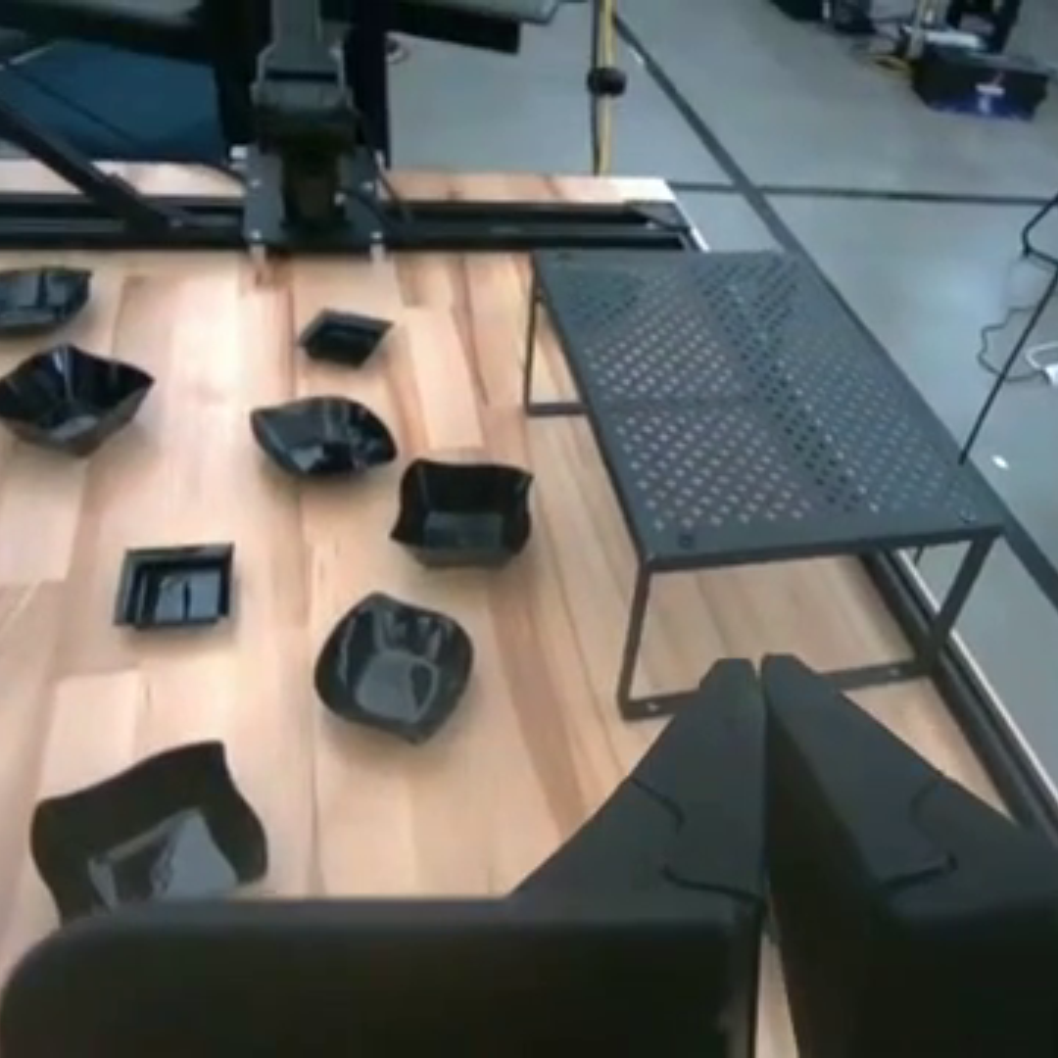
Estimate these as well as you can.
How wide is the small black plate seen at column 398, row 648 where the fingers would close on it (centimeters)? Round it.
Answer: I'd estimate 8cm.
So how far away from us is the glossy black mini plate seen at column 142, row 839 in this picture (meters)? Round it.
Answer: The glossy black mini plate seen at column 142, row 839 sits about 0.46m away.
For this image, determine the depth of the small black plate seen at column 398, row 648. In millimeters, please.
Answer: Its depth is about 553mm.
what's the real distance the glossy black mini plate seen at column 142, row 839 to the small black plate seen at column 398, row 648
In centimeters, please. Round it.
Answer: roughly 16cm
